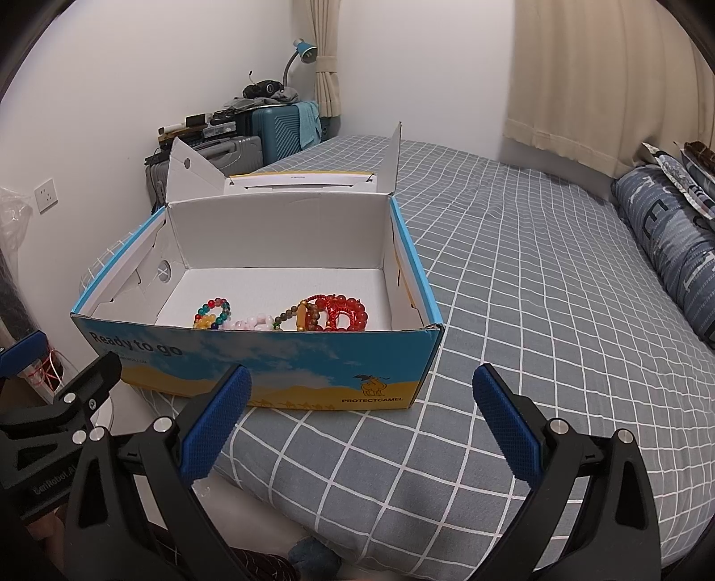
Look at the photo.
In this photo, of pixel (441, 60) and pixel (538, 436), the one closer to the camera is pixel (538, 436).
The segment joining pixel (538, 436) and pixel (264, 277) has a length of 0.39 m.
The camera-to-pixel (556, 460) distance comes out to 0.05 m.
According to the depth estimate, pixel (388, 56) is 0.96 m from the camera.
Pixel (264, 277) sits 0.38 m from the camera.
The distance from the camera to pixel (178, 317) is 0.31 m.
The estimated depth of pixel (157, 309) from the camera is 0.31 m.
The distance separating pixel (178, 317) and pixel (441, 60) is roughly 1.36 m.
